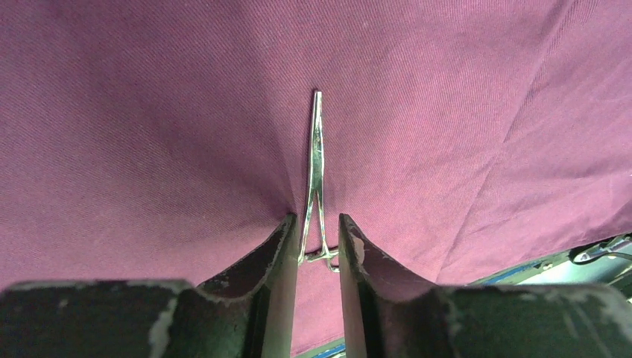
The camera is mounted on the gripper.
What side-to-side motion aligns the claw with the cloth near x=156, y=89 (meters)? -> Left: 0.04 m.
